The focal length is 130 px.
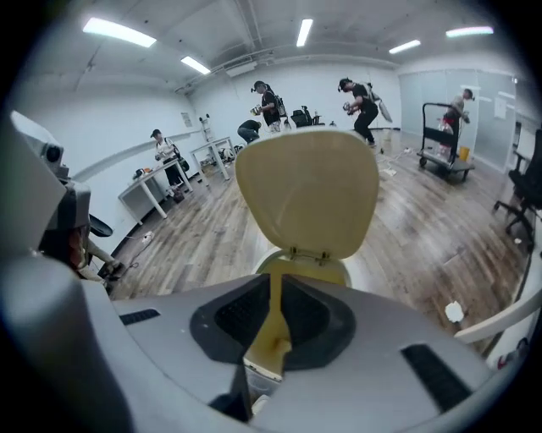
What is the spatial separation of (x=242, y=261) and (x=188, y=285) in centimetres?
41.9

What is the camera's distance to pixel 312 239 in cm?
23.9

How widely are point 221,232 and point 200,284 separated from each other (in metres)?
0.475

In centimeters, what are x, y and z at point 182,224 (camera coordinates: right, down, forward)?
(-113.5, 15.2, 137.4)

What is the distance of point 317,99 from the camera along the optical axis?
350.7 centimetres

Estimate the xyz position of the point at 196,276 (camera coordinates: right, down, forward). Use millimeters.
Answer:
(-541, 443, 746)

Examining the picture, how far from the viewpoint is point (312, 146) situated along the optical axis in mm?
124

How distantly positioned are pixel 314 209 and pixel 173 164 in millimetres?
2797

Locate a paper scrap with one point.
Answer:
[454,312]

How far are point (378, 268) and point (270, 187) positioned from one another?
719 mm

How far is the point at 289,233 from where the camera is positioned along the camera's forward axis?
25.2 centimetres

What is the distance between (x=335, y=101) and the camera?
3492mm

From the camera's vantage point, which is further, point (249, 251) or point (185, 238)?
point (185, 238)

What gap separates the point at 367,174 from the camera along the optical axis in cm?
11.6

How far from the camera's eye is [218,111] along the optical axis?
3.699 m

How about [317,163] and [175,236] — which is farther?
[175,236]

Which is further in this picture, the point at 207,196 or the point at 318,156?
the point at 207,196

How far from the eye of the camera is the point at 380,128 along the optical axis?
12.239 feet
